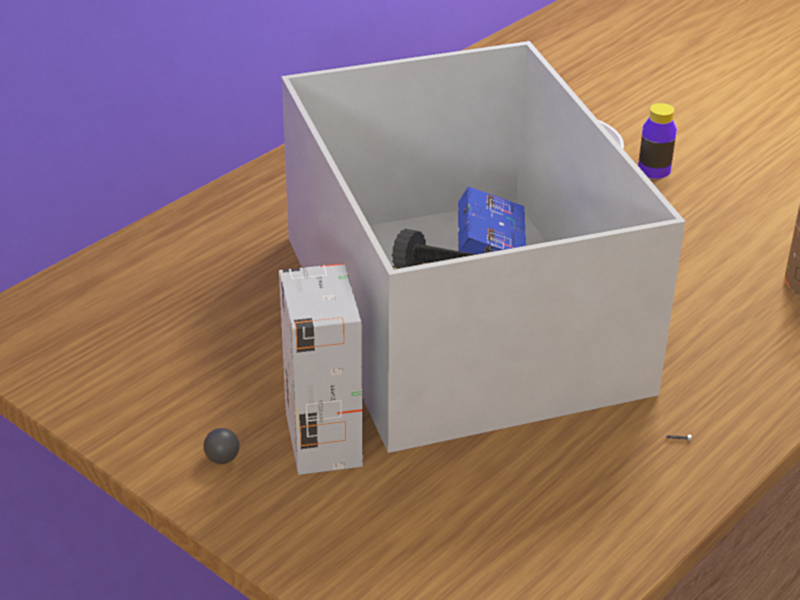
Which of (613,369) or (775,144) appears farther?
(775,144)

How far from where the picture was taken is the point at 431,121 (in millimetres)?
1725

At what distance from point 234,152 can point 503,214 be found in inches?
16.23

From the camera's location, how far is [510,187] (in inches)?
71.61

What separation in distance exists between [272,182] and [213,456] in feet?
1.76

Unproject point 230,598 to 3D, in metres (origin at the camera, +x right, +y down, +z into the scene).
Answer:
(-0.269, 0.473, 2.306)

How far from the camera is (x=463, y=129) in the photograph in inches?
68.73

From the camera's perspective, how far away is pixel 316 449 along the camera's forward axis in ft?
4.65

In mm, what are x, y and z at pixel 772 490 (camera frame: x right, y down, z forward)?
(655, 335, 2559)

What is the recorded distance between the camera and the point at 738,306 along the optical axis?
5.459 ft

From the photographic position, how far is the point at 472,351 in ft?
4.65

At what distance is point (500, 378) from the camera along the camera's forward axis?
1450 mm

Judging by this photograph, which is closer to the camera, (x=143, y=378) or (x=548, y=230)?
(x=143, y=378)

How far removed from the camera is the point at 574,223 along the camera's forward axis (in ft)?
5.45

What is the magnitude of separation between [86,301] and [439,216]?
1.456 ft

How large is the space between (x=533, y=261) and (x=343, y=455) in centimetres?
26.8

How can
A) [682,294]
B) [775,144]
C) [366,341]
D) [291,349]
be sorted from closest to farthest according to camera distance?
1. [291,349]
2. [366,341]
3. [682,294]
4. [775,144]

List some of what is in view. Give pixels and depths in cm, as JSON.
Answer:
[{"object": "ball", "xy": [221, 446], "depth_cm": 142.2}]
